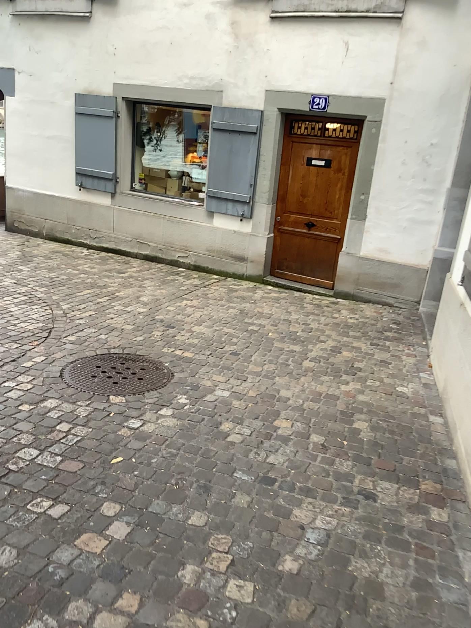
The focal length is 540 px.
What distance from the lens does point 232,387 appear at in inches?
141

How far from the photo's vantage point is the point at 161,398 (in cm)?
333

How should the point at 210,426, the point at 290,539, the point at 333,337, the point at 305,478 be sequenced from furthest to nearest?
1. the point at 333,337
2. the point at 210,426
3. the point at 305,478
4. the point at 290,539

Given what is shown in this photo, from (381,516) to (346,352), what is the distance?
86.7 inches

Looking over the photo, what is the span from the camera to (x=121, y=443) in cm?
274

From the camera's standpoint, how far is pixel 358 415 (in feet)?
10.8

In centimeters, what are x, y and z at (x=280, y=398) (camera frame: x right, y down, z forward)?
(29, 54, 347)

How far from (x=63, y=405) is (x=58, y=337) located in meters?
1.19

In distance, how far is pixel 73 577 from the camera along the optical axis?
1.84m

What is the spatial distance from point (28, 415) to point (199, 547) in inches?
54.1

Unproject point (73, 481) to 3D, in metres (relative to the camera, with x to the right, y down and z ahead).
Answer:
(-0.71, 0.74, 2.38)

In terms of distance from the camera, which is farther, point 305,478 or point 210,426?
point 210,426

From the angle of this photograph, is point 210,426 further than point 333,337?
No

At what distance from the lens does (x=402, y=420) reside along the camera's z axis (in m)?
3.28

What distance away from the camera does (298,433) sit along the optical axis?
302 cm

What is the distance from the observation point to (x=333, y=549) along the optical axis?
209 cm

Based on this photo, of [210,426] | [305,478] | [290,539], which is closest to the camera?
[290,539]

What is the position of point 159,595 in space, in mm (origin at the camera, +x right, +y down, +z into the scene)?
(-251, 928, 1790)

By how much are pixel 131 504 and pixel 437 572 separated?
123 centimetres

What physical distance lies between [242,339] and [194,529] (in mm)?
2464

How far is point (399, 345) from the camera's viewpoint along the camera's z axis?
4787 millimetres

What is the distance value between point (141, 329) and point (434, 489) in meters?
2.72

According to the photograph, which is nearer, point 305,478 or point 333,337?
point 305,478
